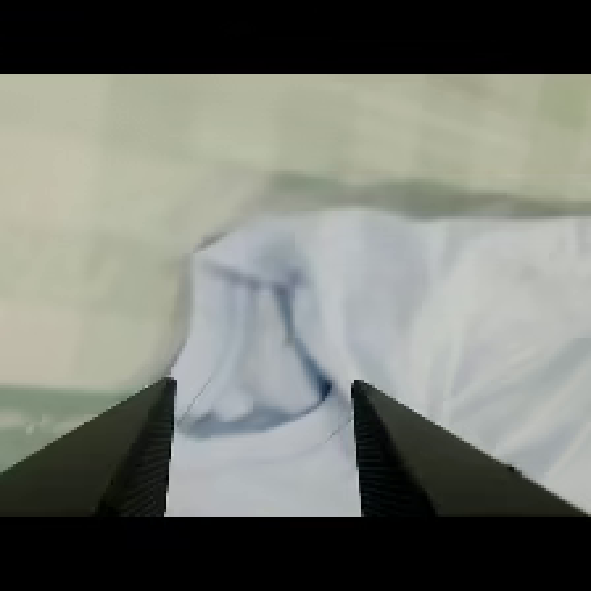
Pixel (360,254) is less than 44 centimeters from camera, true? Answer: Yes.
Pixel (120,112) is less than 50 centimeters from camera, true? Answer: Yes.
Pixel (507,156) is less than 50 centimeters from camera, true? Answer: Yes.
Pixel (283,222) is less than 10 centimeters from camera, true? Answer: No.
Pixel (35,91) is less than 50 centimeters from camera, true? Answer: Yes.
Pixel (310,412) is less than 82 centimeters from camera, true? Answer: Yes.
